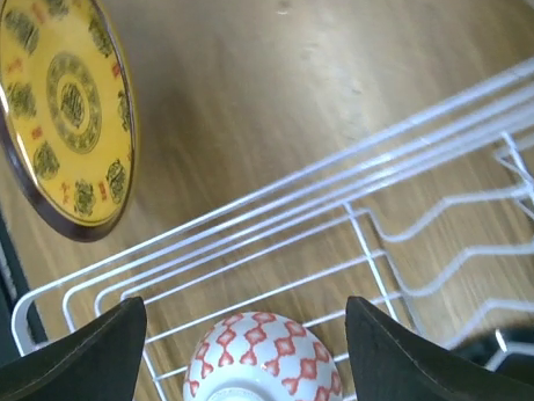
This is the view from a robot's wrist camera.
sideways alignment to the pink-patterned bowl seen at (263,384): right 0.7 centimetres
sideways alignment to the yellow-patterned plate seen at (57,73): left 11.3 centimetres
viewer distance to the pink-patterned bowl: 28.1 centimetres
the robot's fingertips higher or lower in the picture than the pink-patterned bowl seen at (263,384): higher
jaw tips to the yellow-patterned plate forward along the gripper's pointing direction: 16.8 centimetres
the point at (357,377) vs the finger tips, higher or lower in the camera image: lower
